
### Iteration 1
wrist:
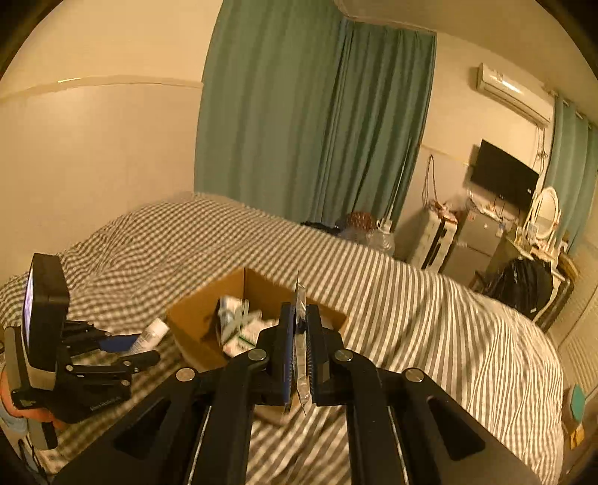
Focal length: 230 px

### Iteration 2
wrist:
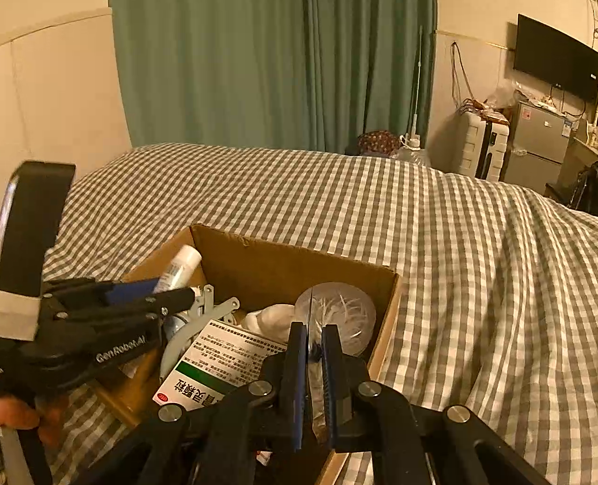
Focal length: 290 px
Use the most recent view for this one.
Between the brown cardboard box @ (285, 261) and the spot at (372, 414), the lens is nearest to the spot at (372, 414).
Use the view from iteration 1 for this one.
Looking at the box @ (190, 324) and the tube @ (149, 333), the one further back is the box.
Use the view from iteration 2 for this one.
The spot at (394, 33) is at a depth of 158 cm.
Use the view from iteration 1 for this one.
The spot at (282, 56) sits 105 cm from the camera.
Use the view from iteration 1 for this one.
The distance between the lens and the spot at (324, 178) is 226 cm.
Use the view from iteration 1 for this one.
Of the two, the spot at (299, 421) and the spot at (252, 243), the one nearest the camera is the spot at (299, 421).
